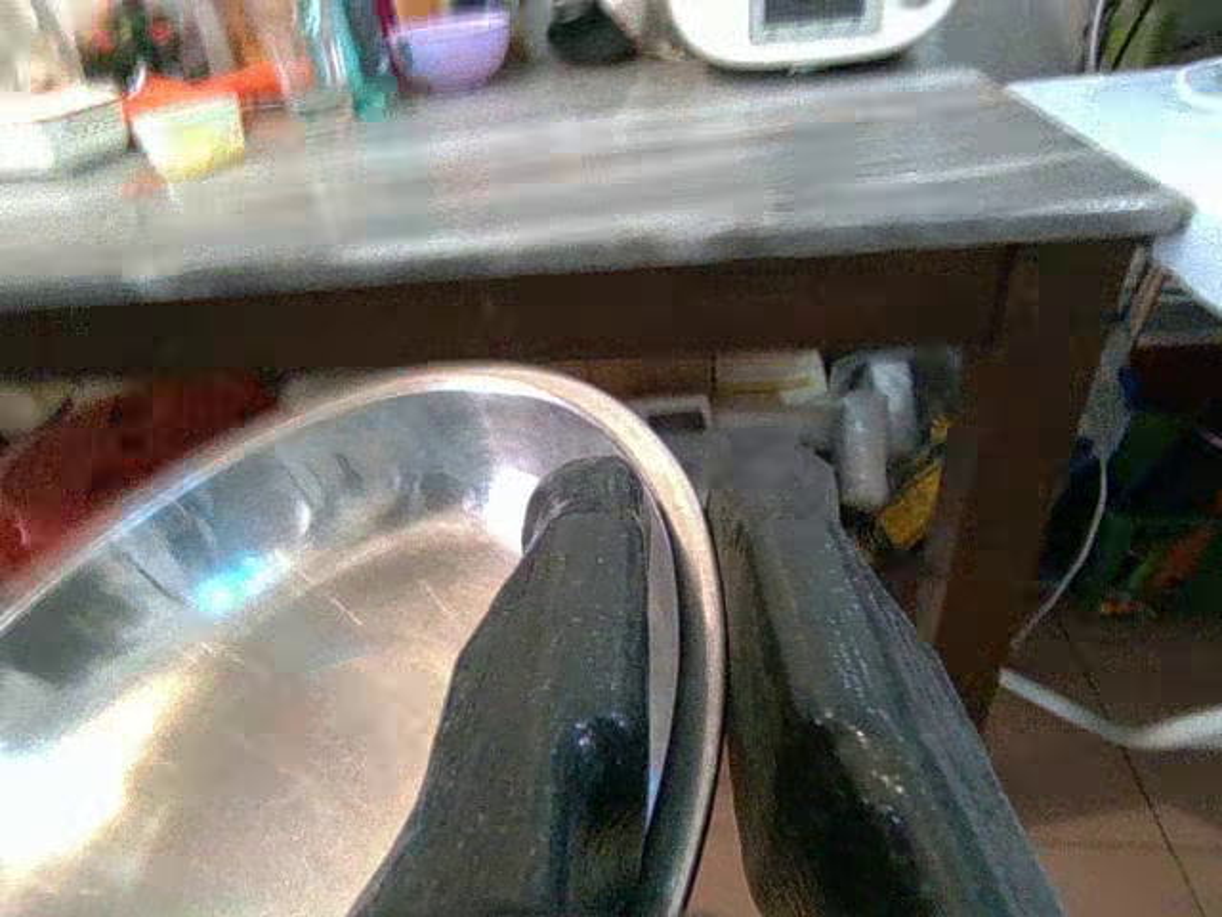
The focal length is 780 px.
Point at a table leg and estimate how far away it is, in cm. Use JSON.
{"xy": [1024, 383], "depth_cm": 48.1}
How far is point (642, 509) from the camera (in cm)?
9.0
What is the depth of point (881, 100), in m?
0.597
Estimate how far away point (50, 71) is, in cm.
87.0
